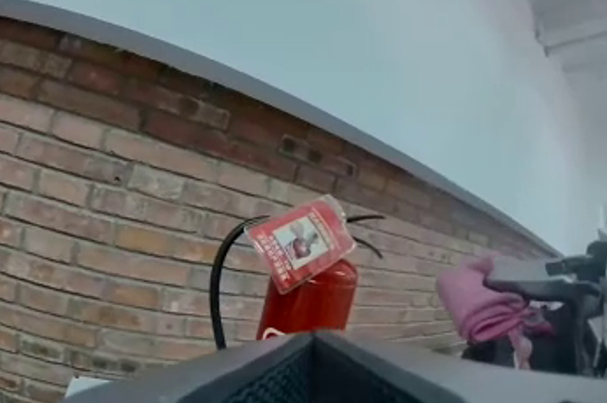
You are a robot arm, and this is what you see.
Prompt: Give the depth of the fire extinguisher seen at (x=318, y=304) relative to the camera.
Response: 33.5 cm

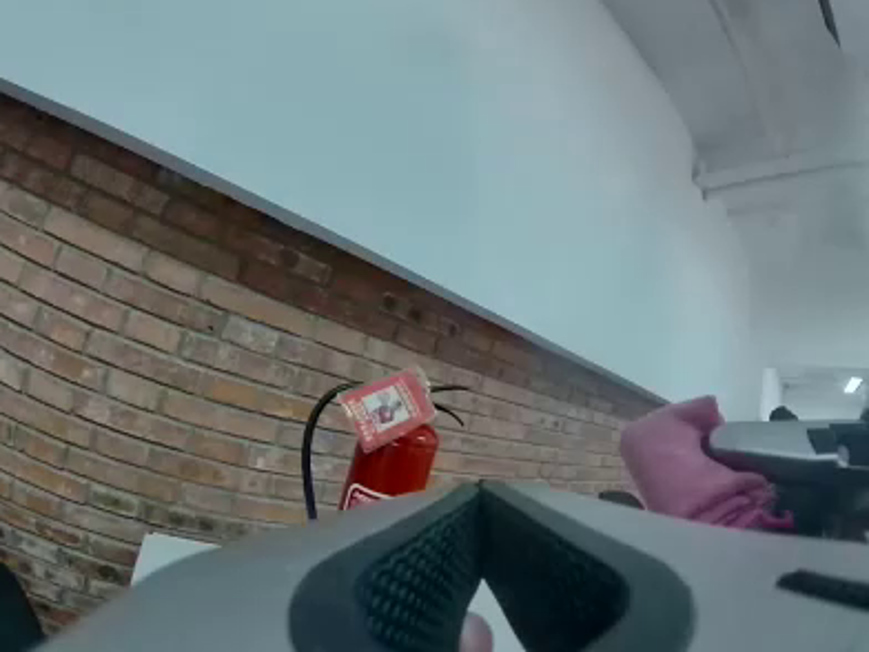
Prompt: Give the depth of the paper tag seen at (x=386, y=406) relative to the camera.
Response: 48.0 cm

